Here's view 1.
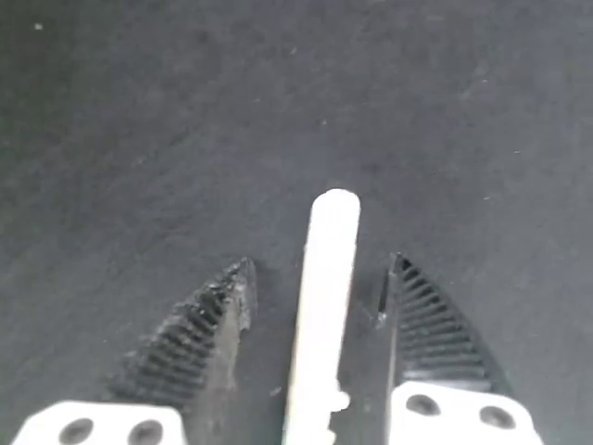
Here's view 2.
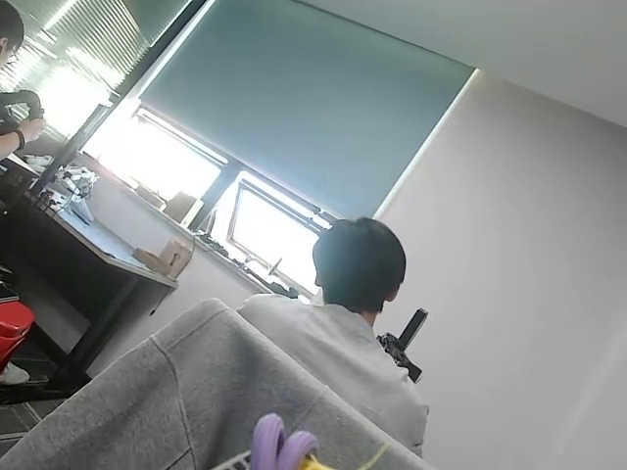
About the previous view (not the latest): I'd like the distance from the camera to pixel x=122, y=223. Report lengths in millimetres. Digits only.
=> 121
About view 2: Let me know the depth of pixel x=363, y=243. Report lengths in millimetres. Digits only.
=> 775
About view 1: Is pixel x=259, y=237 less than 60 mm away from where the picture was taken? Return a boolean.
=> false
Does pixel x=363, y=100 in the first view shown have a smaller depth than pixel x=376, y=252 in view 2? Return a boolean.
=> true
